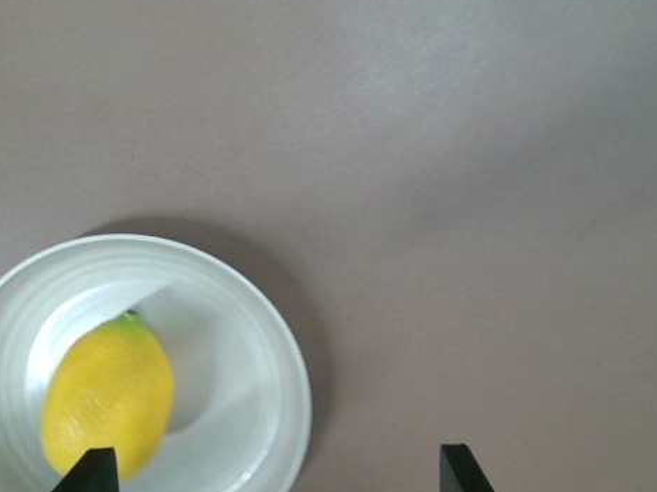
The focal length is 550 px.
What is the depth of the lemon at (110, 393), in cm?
28.8
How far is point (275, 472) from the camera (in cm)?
33.1
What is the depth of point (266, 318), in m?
0.319
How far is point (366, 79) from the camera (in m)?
0.307
